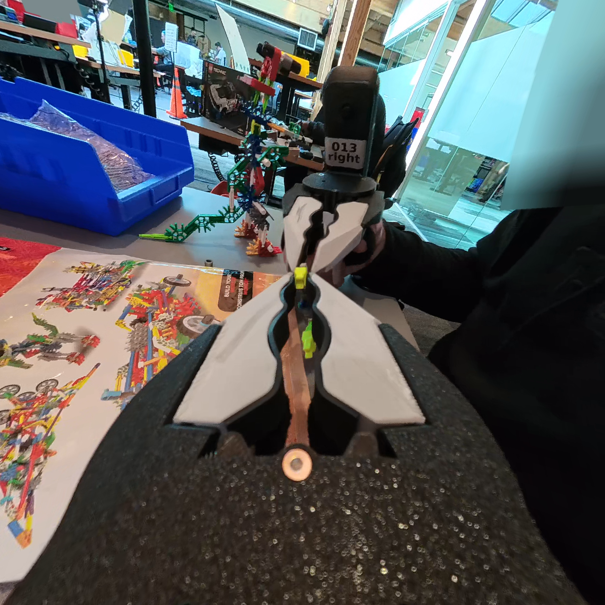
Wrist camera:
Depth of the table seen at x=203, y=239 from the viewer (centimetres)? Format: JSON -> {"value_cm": 35.5}
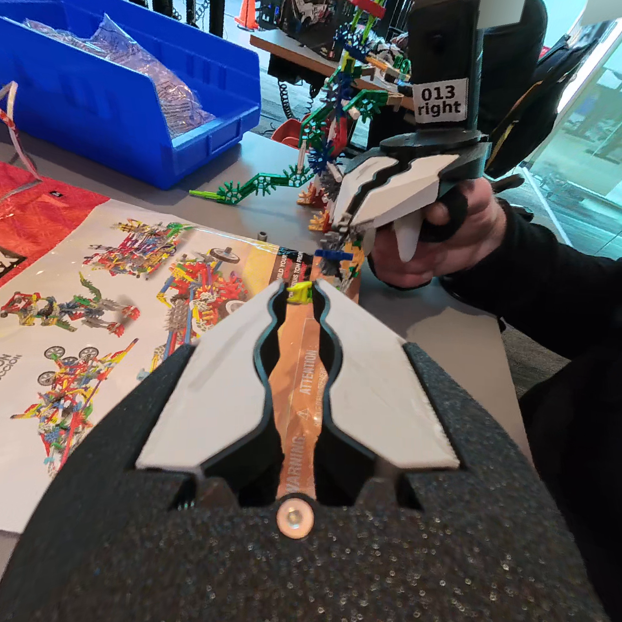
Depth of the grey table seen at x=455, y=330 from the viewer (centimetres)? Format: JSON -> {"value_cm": 30.8}
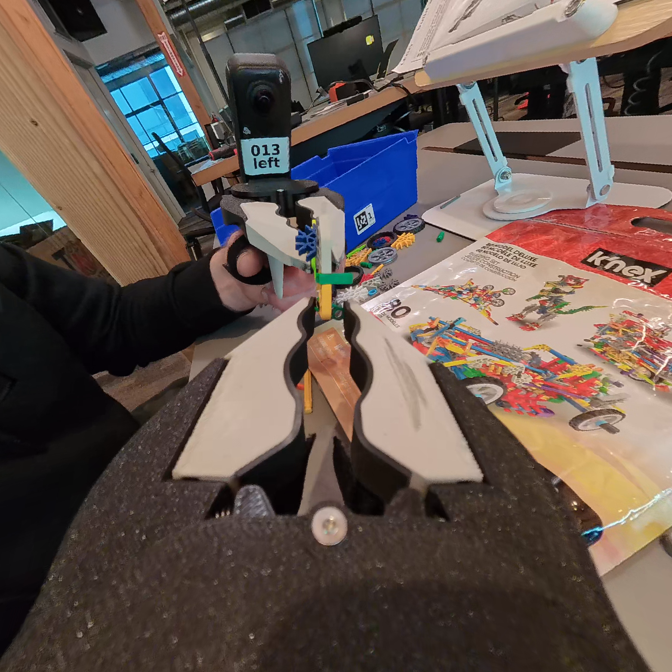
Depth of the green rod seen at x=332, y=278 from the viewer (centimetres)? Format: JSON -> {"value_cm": 14.2}
